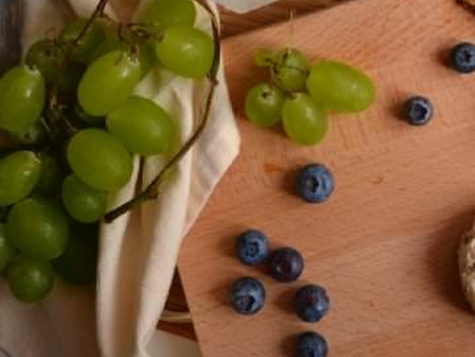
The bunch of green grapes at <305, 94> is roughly 5 cm across.
